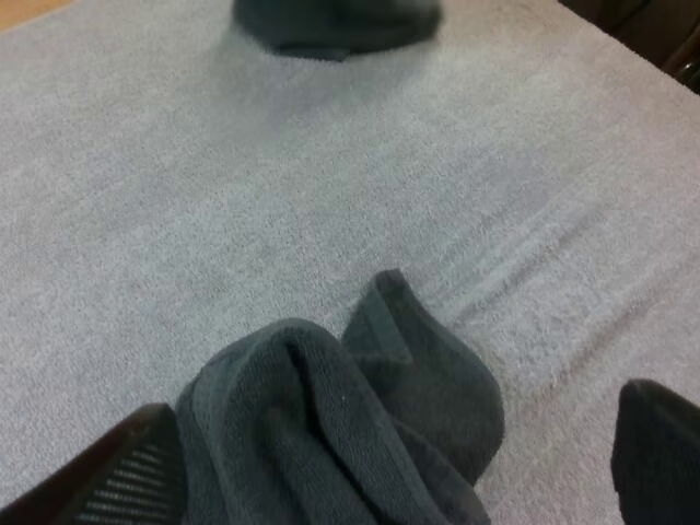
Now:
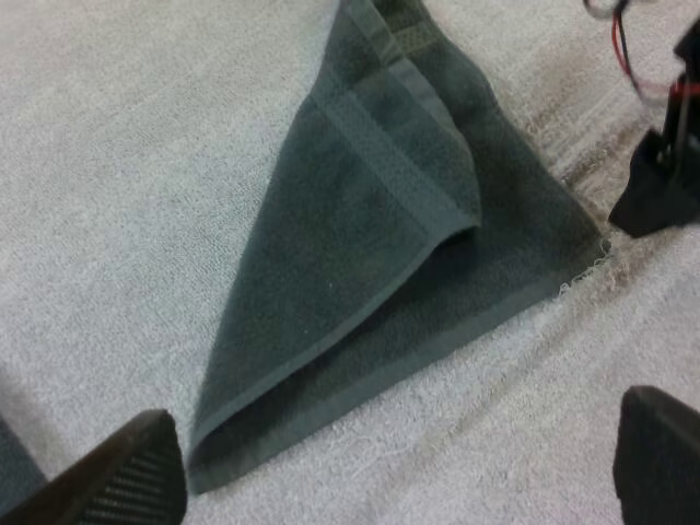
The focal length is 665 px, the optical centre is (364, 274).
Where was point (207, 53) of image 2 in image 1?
[175, 144]
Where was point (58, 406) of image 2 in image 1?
[1, 493]
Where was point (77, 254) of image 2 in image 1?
[31, 336]
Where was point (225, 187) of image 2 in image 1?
[186, 274]
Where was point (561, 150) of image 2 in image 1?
[507, 252]
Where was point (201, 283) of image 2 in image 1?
[156, 370]
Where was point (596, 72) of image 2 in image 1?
[539, 182]
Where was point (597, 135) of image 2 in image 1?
[540, 239]
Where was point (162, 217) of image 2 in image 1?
[120, 302]
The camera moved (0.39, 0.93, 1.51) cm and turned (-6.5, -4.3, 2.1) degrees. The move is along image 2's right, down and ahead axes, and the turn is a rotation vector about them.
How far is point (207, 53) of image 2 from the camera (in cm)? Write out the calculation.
In image 1: (175, 144)
Lens distortion: small
Corrected for the turn = (175, 144) rotated by (6.5, 4.3, -2.1) degrees = (217, 73)
Parallax in y = 73 - 53 = 20 px
Pixels from centre = 73 - 274 = -201 px
Depth = (focal length · move down - pixels from centre · move ahead) / parallax = (665 · 0.93 - (-201) · 1.51) / 20 = (618.45 - (-303.51)) / 20 = 921.96 / 20 = 46.1 cm
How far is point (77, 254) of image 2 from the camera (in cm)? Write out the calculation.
In image 1: (31, 336)
Lens distortion: small
Corrected for the turn = (31, 336) rotated by (6.5, 4.3, -2.1) degrees = (94, 270)
Parallax in x = 94 - 77 = 17 px
Pixels from centre = 94 - 364 = -270 px
Depth = (focal length · move right - pixels from centre · move ahead) / parallax = (665 · 0.39 - (-270) · 1.51) / 17 = (259.35 - (-407.7)) / 17 = 667.05 / 17 = 39.2 cm
